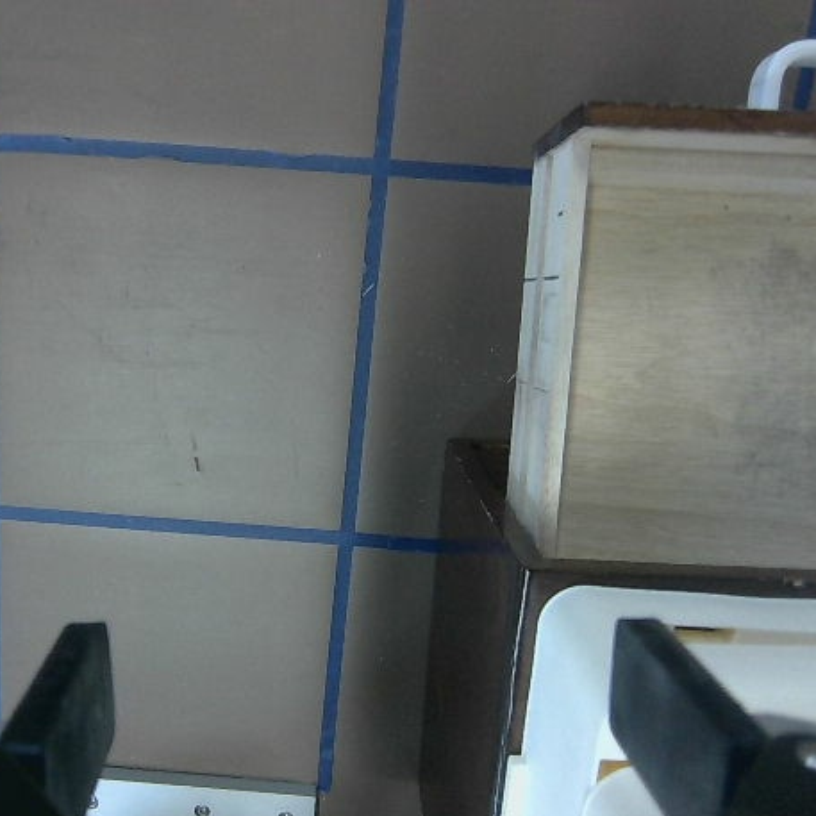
Is the handle to your left, gripper-wise? Return a boolean. Answer: False
how far do the fingers have to go forward to get to the handle
Tell me briefly. Answer: 8.7 inches.
how far is the handle off the gripper line vertically in the hand cam
Answer in a sentence. Answer: The handle is 5.9 inches up.
